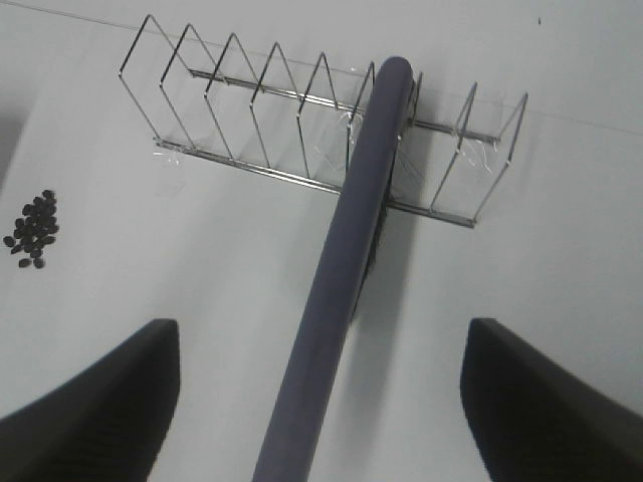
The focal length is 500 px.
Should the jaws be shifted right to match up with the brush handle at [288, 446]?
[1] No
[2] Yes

[1]

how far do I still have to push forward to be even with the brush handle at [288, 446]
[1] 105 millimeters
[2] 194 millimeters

[1]

